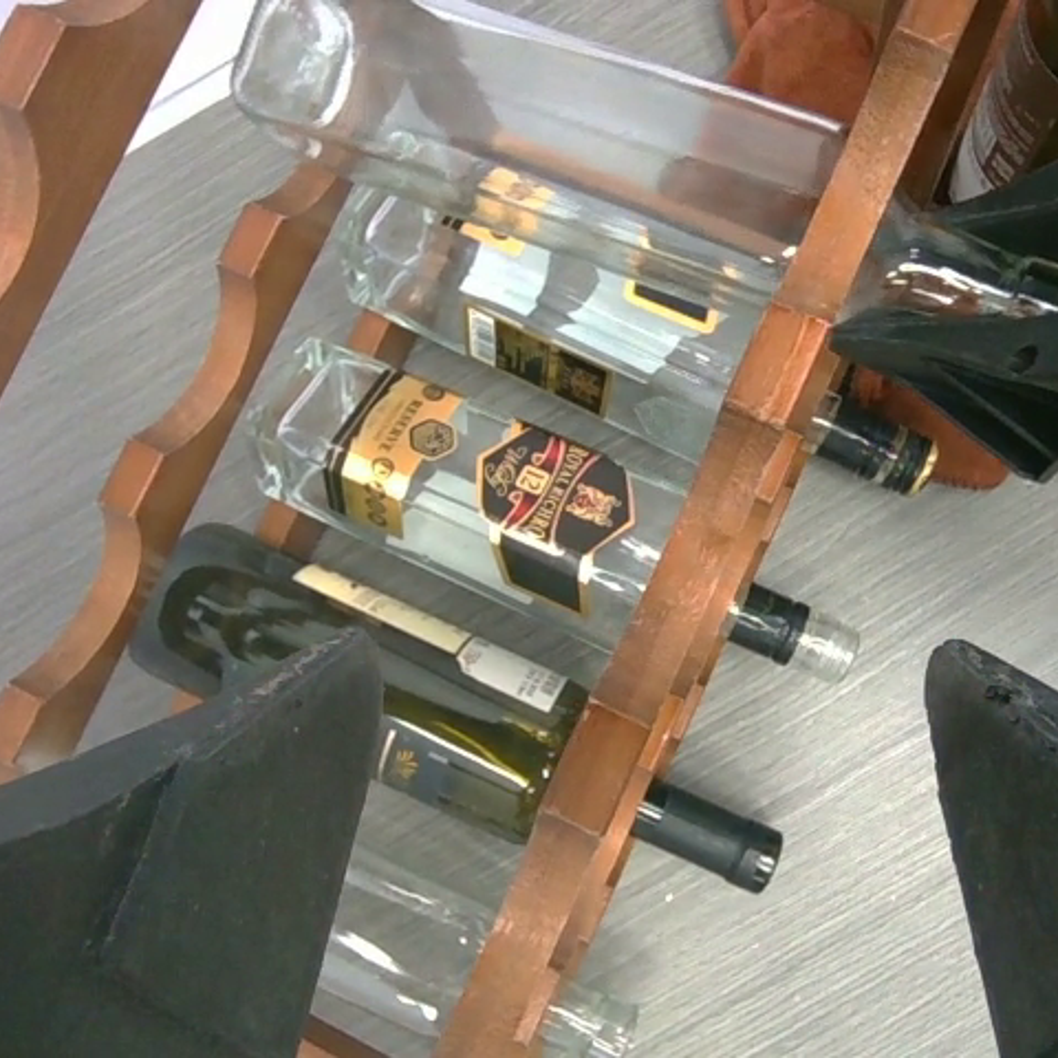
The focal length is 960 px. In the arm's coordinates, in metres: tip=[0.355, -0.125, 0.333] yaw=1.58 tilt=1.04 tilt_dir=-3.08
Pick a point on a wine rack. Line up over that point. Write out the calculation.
Wine rack: pixel (84, 49)
Spot straight below the gripper: (682, 663)
Error right in the picture ~ -0.154 m
Error up in the picture ~ 0.156 m
Picture right, in the arm's axes = (cos(yaw), sin(yaw)) = (cos(1.58), sin(1.58)) = (-0.009, 1.000)
Picture up, in the arm's axes = (-sin(yaw), cos(yaw)) = (-1.000, -0.009)
Move = error right * picture right + error up * picture up = -0.154 * (-0.009, 1.000) + 0.156 * (-1.000, -0.009) = (-0.155, -0.155) m
New position = tip + move = (0.355, -0.125) + (-0.155, -0.155) = (0.200, -0.280) m
Distance to move = sqrt((-0.155)**2 + (-0.155)**2) = 0.219 m
Lined up to begin with (within 0.02 m)? 0.219 >= 0.02, so no
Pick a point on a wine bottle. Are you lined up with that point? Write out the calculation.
Wine bottle: pixel (605, 340)
Spot straight below the gripper: (682, 663)
Error right in the picture ~ -0.045 m
Error up in the picture ~ 0.141 m
Picture right, in the arm's axes = (cos(yaw), sin(yaw)) = (cos(1.58), sin(1.58)) = (-0.009, 1.000)
Picture up, in the arm's axes = (-sin(yaw), cos(yaw)) = (-1.000, -0.009)
Move = error right * picture right + error up * picture up = -0.045 * (-0.009, 1.000) + 0.141 * (-1.000, -0.009) = (-0.141, -0.046) m
New position = tip + move = (0.355, -0.125) + (-0.141, -0.046) = (0.214, -0.171) m
Distance to move = sqrt((-0.141)**2 + (-0.046)**2) = 0.148 m
Lined up (within 0.02 m)? 0.148 >= 0.02, so no
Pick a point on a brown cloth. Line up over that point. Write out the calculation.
Brown cloth: pixel (805, 42)
Spot straight below the gripper: (682, 663)
Error right in the picture ~ 0.045 m
Error up in the picture ~ 0.292 m
Picture right, in the arm's axes = (cos(yaw), sin(yaw)) = (cos(1.58), sin(1.58)) = (-0.009, 1.000)
Picture up, in the arm's axes = (-sin(yaw), cos(yaw)) = (-1.000, -0.009)
Move = error right * picture right + error up * picture up = 0.045 * (-0.009, 1.000) + 0.292 * (-1.000, -0.009) = (-0.292, 0.042) m
New position = tip + move = (0.355, -0.125) + (-0.292, 0.042) = (0.063, -0.083) m
Distance to move = sqrt((-0.292)**2 + 0.042**2) = 0.295 m
Lined up to begin with (within 0.02 m)? 0.295 >= 0.02, so no
